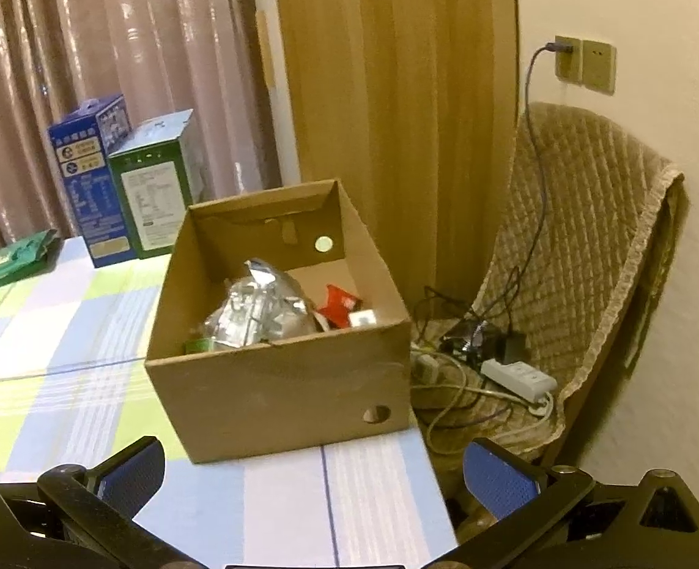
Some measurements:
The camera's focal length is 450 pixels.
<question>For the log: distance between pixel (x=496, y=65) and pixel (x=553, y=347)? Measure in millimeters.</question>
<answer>roughly 606 millimeters</answer>
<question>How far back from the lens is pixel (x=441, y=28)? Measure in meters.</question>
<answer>roughly 0.831 meters</answer>
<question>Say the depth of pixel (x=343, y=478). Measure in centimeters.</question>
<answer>roughly 37.9 centimeters</answer>
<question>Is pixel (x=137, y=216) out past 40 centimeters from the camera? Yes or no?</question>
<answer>yes</answer>
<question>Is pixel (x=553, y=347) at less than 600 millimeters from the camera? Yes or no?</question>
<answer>no</answer>
